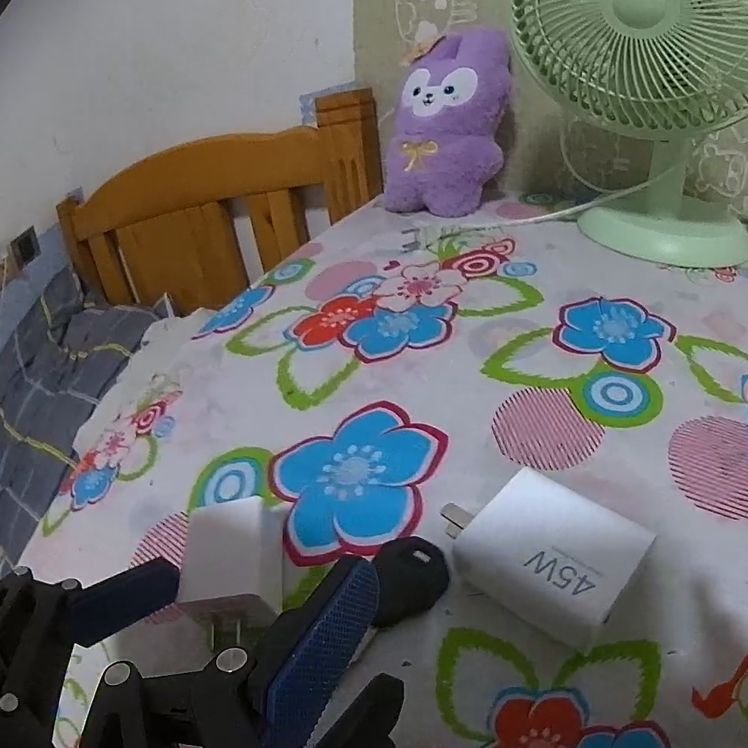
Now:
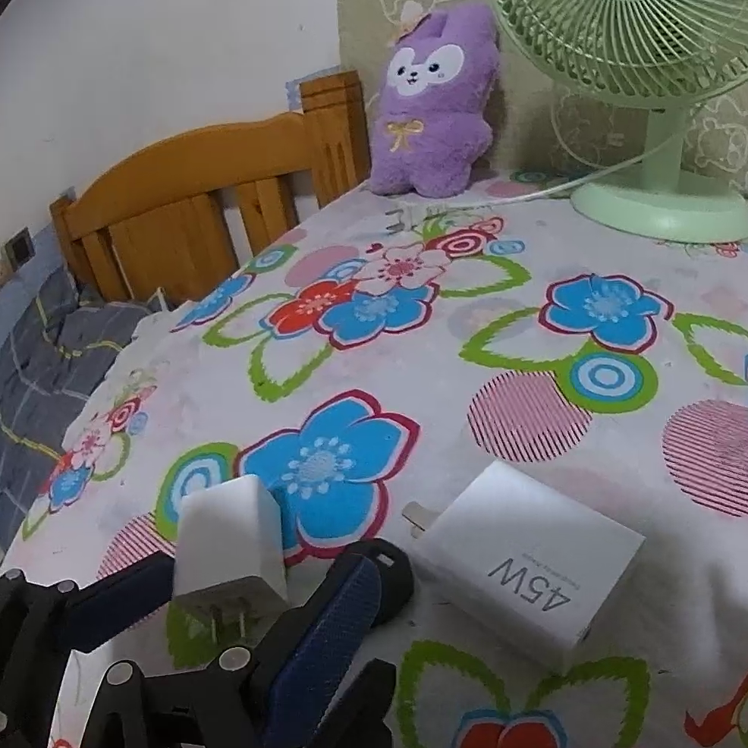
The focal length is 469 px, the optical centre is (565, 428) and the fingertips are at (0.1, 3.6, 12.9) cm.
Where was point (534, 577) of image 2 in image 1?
[563, 567]
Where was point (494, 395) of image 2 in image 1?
[515, 409]
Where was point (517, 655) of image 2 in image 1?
[545, 638]
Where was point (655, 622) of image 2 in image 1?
[664, 609]
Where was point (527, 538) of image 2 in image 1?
[555, 534]
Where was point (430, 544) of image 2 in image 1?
[468, 540]
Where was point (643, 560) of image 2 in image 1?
[654, 555]
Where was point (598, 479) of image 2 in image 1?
[611, 485]
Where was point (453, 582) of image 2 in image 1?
[489, 573]
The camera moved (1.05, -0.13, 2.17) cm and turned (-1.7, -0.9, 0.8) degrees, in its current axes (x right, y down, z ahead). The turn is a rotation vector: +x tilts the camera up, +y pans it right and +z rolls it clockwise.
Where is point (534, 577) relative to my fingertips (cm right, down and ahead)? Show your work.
Match in image 1: (563, 567)
Lens distortion: small
With the camera's turn undone = (563, 567) rotated by (1.7, 0.9, -0.8) degrees = (572, 552)
Parallax in x = 572 − 534 = 38 px
Pixels from centre = 572 − 565 = 7 px
Depth = (focal length × move right − pixels from centre × move ahead) ÷ parallax = (469 × 1.05 − 7 × 2.17) ÷ 38 = (492.45 − 15.19) ÷ 38 = 477.26 ÷ 38 = 12.6 cm
Right of the camera ≈ -0.9 cm
Down from the camera ≈ 4.2 cm
Offset = (right, down, depth) − fingertips = (-0.9, 4.2, 12.6) − (0.1, 3.6, 12.9) = (-1.0, 0.6, -0.3) cm
If I closed now, would that point be between the fingertips? yes
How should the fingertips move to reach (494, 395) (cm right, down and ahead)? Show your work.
Match in image 1: (515, 409)
Lens distortion: small
With the camera's turn undone = (515, 409) rotated by (1.7, 0.9, -0.8) degrees = (522, 396)
Parallax in x = 522 − 494 = 28 px
Pixels from centre = 522 − 565 = -43 px
Depth = (focal length × move right − pixels from centre × move ahead) ÷ parallax = (469 × 1.05 − (-43) × 2.17) ÷ 28 = (492.45 − (-93.31)) ÷ 28 = 585.76 ÷ 28 = 20.9 cm
Right of the camera = (x − centre x) × depth ÷ focal length = (494 − 565) × 20.9 ÷ 469 = -3.2 cm
Down from the camera = (y − centre y) × depth ÷ focal length = (395 − 428) × 20.9 ÷ 469 = -1.5 cm
Offset = (right, down, depth) − fingertips = (-3.2, -1.5, 20.9) − (0.1, 3.6, 12.9) = (-3.3, -5.1, 8.0) cm
If I closed now, would that point be between the fingertips? no
